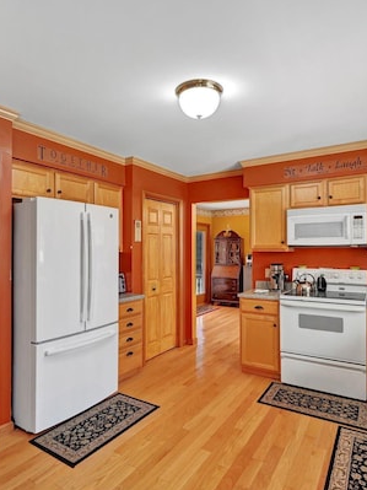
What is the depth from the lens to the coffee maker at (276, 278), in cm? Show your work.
Edge pixels: (276, 263), (277, 290)
Actual size across the line of sight: about 31.4 cm
Size in the image = sqrt((277 - 276)^2 + (290 - 263)^2) = 27 px
Focal length: about 320 px
Depth = focal length * actual size / size in the image = 320 * 31.4 / 27 = 372.1 cm
